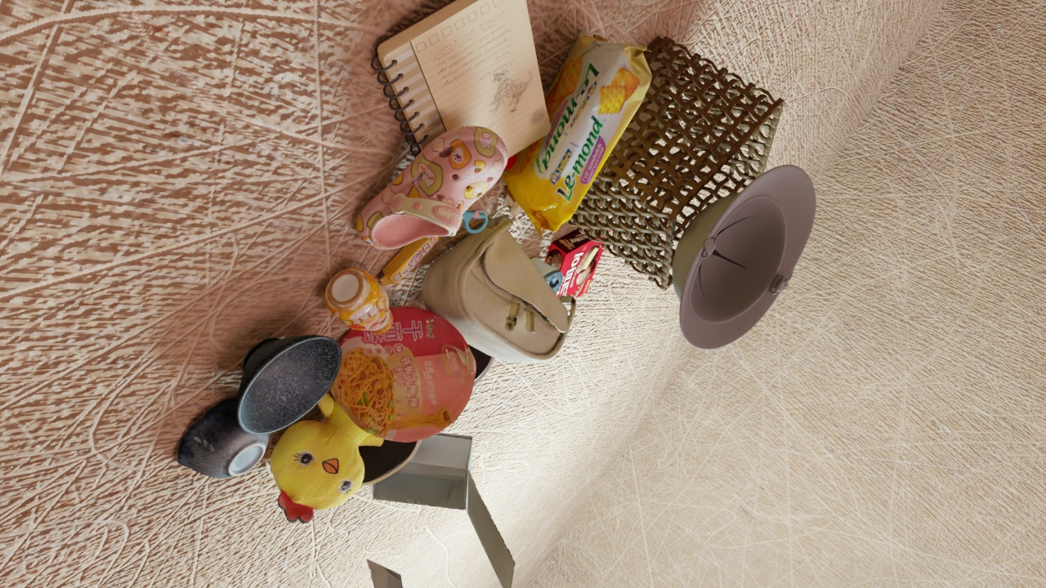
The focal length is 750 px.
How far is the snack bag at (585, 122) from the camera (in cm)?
92.6
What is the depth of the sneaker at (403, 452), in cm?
113.1
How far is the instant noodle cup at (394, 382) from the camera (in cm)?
98.0
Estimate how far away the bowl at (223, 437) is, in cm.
86.2
